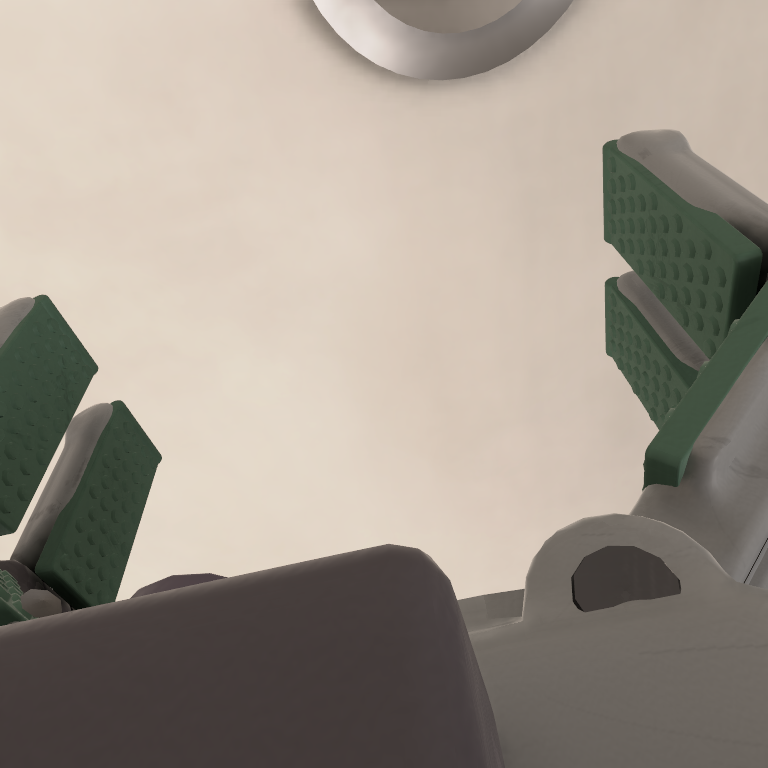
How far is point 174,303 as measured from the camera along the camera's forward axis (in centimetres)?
29.7

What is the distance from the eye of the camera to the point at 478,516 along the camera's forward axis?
419mm

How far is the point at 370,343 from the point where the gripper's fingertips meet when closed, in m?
0.186

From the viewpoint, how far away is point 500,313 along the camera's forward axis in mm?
315

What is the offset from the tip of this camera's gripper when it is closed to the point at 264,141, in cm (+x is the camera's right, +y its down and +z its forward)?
(-4.1, -8.7, 11.7)

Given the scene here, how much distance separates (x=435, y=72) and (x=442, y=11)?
0.022 m

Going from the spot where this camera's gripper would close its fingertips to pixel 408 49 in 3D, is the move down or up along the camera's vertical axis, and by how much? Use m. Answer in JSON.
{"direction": "up", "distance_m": 0.109}

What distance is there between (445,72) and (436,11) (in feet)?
0.075

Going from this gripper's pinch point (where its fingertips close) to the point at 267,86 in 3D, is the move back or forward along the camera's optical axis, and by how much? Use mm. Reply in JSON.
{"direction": "forward", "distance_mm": 104}

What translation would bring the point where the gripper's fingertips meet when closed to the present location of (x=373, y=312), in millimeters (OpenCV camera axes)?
(3, -23, 174)

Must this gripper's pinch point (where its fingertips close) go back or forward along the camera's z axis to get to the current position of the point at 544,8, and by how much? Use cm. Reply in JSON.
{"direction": "forward", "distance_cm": 8.5}

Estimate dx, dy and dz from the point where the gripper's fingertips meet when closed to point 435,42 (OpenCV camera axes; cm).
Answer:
(2.7, -11.1, 8.8)

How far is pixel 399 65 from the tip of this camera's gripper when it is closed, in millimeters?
142

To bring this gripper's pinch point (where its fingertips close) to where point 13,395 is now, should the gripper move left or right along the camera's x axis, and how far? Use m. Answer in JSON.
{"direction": "left", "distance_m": 0.058}

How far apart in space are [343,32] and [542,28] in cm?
7.3

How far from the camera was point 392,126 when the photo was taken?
0.253 m

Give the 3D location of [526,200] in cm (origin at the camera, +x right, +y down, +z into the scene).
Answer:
(6.5, -8.3, 27.8)

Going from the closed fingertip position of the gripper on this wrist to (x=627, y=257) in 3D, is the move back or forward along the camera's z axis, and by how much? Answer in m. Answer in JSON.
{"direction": "back", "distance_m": 0.019}

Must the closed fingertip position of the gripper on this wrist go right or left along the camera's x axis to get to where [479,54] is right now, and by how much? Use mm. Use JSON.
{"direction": "right", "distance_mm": 44}

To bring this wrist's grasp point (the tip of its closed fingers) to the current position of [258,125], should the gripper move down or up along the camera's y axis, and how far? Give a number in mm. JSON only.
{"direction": "up", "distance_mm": 92}
